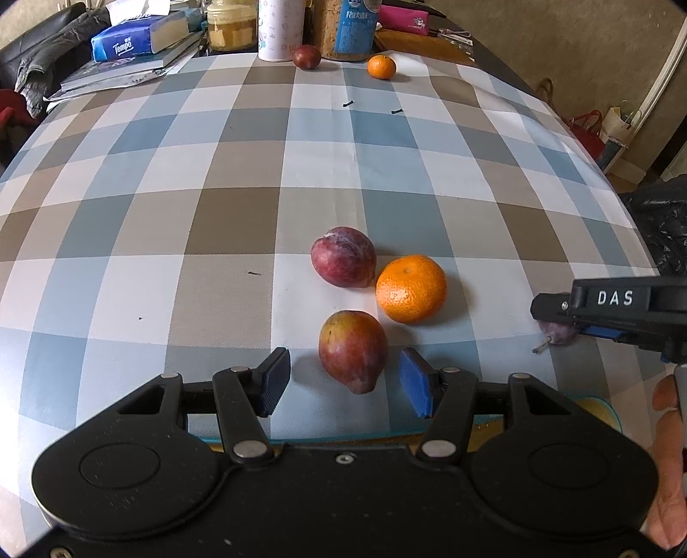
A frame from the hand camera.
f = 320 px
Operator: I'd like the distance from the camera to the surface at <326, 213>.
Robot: 22.9 centimeters.
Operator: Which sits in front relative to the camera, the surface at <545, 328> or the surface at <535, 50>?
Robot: The surface at <545, 328>.
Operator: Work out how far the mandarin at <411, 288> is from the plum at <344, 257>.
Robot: 4.0 centimeters.
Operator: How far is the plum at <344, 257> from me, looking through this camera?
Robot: 17.6 centimeters.
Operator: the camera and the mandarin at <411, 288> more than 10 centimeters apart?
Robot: Yes.
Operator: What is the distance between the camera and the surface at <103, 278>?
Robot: 17.7 centimeters.
